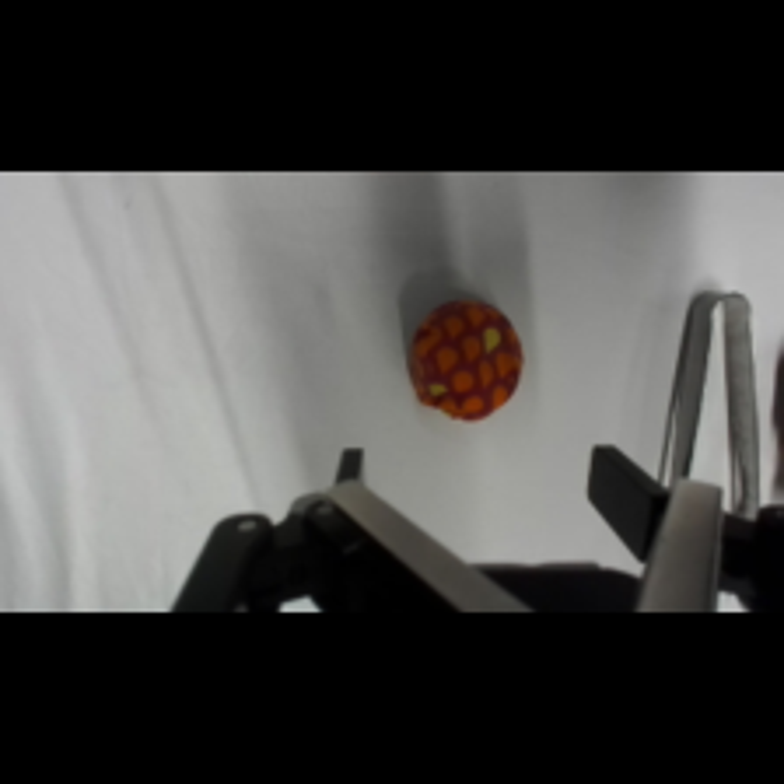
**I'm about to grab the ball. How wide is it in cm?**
Roughly 5.9cm.

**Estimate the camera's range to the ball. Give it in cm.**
Roughly 21.8cm.

